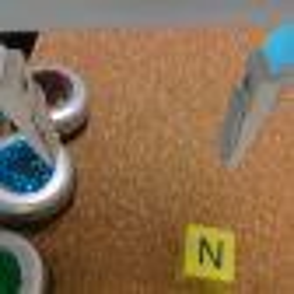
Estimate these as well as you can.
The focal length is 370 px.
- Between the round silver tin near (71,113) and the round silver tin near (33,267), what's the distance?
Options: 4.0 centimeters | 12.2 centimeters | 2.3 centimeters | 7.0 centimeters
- 12.2 centimeters
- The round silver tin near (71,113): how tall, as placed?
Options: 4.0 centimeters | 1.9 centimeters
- 4.0 centimeters
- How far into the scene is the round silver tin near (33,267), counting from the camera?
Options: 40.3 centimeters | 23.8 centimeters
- 23.8 centimeters
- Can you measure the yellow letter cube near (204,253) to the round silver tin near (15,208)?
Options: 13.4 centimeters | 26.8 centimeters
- 13.4 centimeters
